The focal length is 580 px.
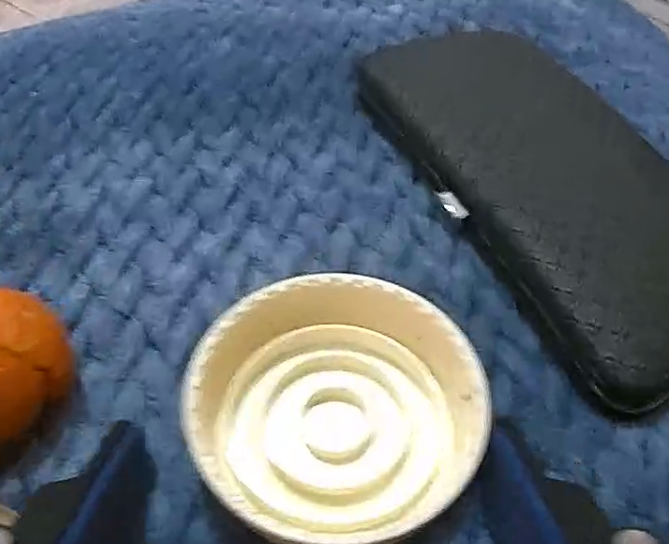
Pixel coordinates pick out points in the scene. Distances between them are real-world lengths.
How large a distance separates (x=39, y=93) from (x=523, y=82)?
0.179 m

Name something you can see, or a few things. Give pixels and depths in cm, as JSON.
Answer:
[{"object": "black case", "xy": [564, 212], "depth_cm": 15.3}, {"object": "cream round lid", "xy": [336, 397], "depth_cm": 11.7}, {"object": "blue blanket", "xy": [217, 137], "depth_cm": 18.7}]

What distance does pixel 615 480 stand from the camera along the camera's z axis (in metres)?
0.115

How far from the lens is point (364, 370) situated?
0.397ft

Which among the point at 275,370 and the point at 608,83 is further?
the point at 608,83

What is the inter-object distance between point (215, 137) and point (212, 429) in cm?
11.0

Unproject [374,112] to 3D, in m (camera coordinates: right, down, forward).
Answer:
(0.014, -0.056, 0.197)

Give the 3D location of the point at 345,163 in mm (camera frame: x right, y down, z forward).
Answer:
(4, -34, 182)

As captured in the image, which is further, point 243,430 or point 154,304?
point 154,304

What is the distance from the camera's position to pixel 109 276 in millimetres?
149

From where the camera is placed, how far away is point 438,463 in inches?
4.19

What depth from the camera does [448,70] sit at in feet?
0.637

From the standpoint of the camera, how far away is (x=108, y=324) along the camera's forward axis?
5.51 inches

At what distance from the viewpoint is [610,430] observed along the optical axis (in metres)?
0.124

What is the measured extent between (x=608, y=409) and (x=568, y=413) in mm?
11

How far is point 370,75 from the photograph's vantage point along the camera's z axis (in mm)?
193

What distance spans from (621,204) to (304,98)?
113 millimetres
